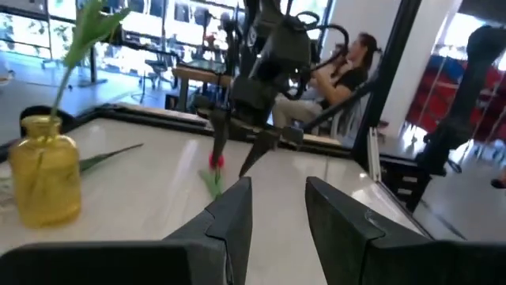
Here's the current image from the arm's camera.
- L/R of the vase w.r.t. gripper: left
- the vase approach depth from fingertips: 17 cm
